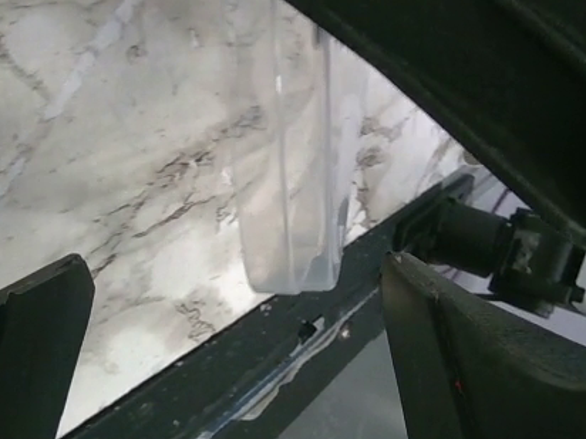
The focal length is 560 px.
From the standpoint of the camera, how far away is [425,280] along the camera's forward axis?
12.1 centimetres

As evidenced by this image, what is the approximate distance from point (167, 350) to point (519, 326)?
0.19 meters

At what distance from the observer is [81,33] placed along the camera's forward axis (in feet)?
0.55

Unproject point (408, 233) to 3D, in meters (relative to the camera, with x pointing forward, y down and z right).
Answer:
(0.490, 0.012, 0.100)

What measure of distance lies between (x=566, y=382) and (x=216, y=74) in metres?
0.19

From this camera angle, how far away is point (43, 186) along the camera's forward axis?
173 mm

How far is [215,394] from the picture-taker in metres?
0.31

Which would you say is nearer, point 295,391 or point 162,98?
point 162,98

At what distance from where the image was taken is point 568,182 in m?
0.10

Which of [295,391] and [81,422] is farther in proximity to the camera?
[295,391]

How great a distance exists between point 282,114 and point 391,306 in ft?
0.52

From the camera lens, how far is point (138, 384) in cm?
24.8

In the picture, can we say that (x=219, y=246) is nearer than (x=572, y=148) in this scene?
No

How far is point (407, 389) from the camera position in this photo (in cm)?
12.8

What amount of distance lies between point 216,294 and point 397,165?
0.696 feet

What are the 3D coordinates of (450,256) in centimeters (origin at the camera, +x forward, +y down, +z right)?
(54.1, 3.5, 14.9)

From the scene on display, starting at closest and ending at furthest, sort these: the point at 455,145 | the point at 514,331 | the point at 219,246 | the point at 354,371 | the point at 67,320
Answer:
the point at 514,331, the point at 67,320, the point at 219,246, the point at 354,371, the point at 455,145

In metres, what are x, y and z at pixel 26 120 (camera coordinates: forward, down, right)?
(0.160, -0.030, -0.079)

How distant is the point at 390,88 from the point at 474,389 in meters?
0.31

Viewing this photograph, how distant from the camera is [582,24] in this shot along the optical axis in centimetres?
9.3

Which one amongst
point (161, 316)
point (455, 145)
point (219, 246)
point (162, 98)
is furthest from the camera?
point (455, 145)

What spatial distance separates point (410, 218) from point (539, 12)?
406mm

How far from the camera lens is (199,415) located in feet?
0.99
